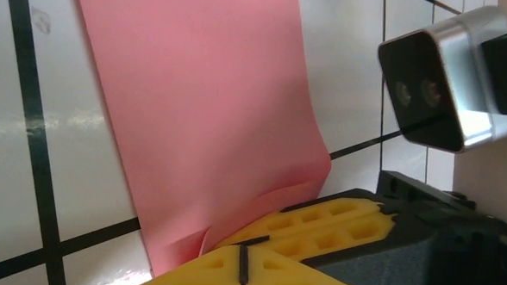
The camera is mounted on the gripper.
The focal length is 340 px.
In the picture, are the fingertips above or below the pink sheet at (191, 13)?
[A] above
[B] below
B

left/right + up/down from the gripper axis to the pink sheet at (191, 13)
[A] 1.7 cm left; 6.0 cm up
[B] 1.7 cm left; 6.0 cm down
A

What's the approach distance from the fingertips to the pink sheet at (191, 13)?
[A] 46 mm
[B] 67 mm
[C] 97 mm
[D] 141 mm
A

